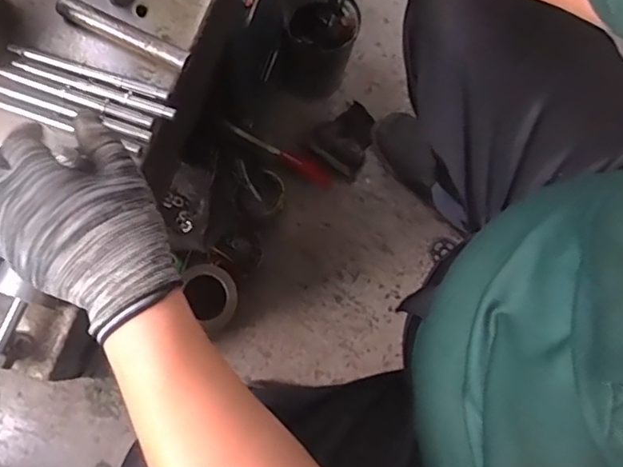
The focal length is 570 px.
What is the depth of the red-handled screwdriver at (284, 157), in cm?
95.5
